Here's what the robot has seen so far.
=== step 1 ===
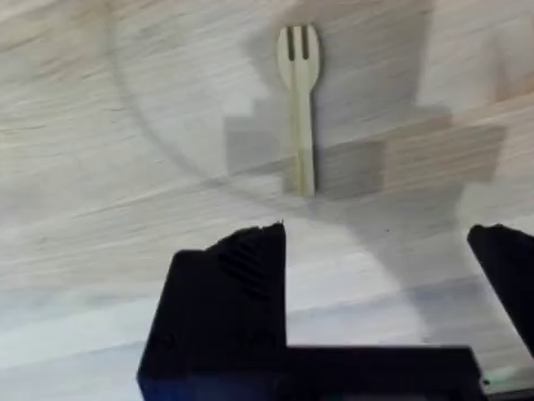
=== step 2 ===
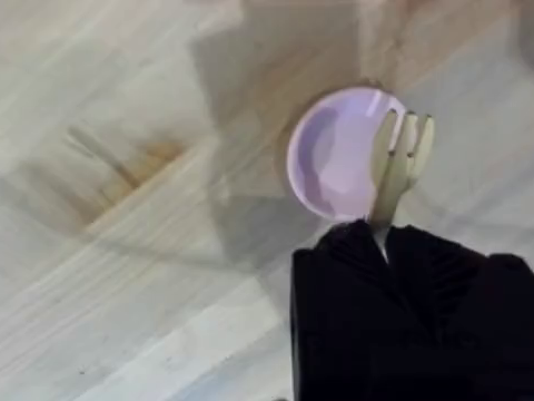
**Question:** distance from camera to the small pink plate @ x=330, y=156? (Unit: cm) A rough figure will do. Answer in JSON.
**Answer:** {"estimate_cm": 24}

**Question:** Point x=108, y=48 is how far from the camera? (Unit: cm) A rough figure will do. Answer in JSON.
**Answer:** {"estimate_cm": 20}

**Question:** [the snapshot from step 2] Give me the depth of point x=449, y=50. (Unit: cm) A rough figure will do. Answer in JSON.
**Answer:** {"estimate_cm": 23}

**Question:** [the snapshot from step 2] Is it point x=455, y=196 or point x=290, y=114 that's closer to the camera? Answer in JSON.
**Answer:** {"estimate": "point x=290, y=114"}

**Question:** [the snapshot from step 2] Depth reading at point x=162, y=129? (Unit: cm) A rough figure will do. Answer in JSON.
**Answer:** {"estimate_cm": 22}

